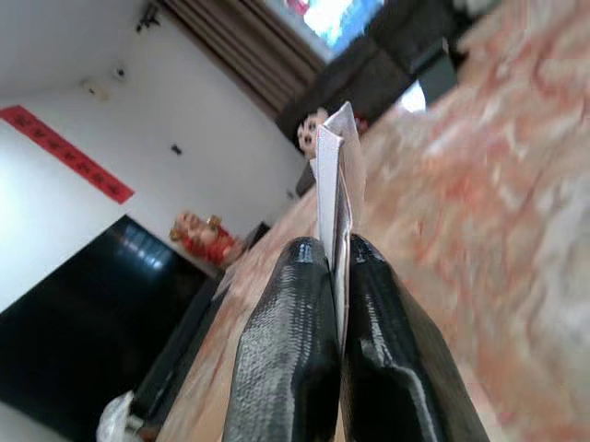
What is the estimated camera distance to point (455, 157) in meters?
0.412

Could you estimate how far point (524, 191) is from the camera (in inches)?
11.14

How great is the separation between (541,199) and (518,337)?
0.110m

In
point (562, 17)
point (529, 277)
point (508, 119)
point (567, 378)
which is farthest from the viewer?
point (562, 17)

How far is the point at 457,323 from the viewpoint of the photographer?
0.249m

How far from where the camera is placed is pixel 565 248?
222 mm

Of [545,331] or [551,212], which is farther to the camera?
[551,212]

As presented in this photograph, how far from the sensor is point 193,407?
1.869ft

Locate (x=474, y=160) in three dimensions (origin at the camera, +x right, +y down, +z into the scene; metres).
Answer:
(0.178, -0.062, 0.374)

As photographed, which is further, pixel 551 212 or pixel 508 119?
pixel 508 119

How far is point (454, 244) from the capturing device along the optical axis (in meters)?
0.311

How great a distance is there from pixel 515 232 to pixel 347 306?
0.799 ft

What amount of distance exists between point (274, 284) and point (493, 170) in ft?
1.067

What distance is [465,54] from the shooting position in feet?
2.051

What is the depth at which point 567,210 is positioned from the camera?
0.239m

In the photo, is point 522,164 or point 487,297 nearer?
point 487,297

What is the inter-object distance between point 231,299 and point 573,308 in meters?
0.683

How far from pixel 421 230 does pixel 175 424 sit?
491mm

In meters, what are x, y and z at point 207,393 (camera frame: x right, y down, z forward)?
(-0.134, 0.257, 0.558)

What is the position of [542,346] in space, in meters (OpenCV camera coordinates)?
(0.128, 0.065, 0.193)

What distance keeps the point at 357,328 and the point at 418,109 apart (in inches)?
25.86

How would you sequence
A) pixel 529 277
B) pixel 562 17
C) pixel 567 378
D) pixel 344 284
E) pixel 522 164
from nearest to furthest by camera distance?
1. pixel 344 284
2. pixel 567 378
3. pixel 529 277
4. pixel 522 164
5. pixel 562 17

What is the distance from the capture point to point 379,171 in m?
0.586
